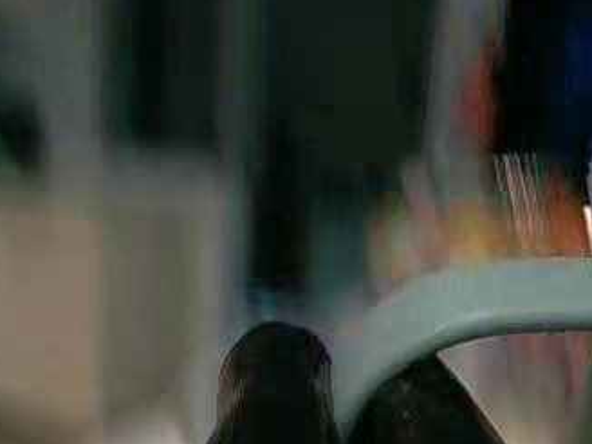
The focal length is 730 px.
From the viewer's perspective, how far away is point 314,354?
0.260ft

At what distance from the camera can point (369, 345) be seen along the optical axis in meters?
0.079

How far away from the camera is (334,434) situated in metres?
0.067

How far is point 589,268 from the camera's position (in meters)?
0.089
